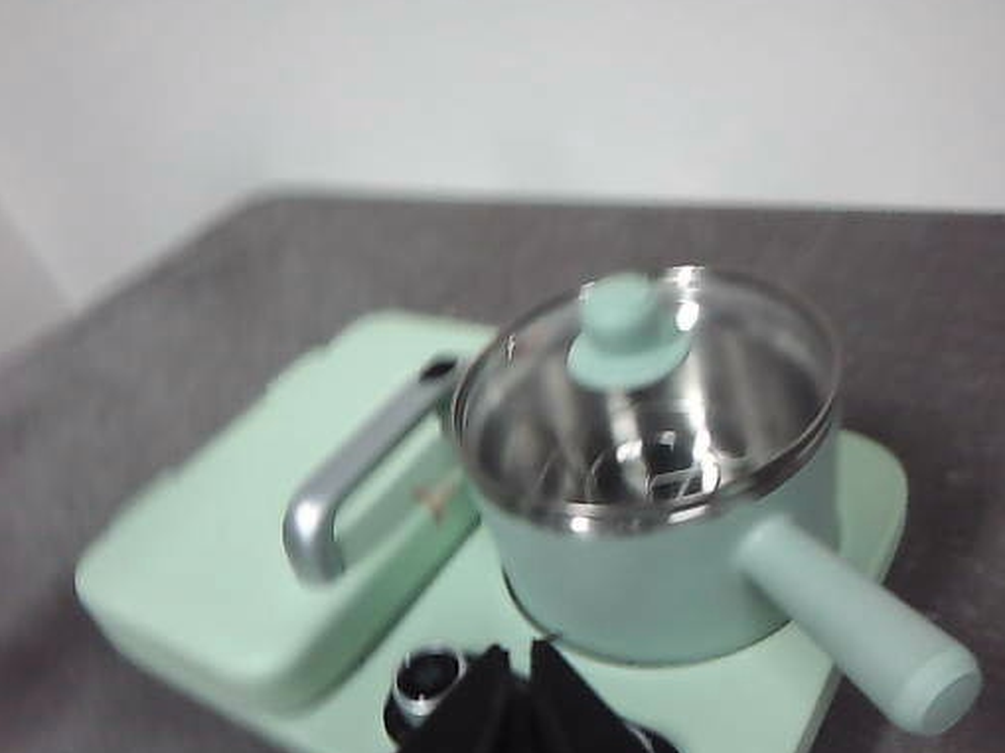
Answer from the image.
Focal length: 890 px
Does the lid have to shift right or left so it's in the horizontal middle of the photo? left
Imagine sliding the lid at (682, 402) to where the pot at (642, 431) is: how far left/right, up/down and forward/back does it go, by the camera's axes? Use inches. 0.6 left; 0.5 down; 0.5 forward
